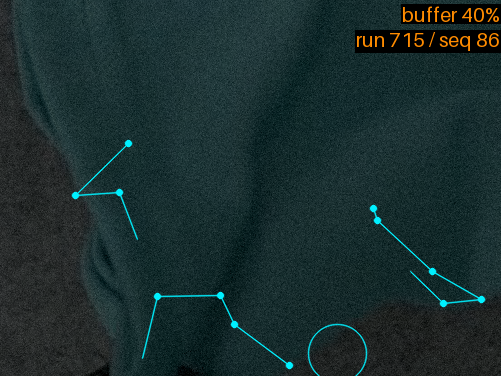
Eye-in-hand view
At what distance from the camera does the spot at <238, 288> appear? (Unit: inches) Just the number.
6.3
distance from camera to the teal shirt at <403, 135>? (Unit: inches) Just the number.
6.4
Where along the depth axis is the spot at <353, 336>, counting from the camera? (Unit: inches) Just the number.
8.5
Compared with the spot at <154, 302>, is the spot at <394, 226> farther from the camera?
Yes
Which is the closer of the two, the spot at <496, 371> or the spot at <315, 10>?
spot at <315, 10>
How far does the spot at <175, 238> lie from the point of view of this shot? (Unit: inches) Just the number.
6.0
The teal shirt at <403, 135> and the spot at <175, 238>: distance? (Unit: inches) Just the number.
1.9
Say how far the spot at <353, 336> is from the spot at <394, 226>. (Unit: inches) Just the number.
2.3
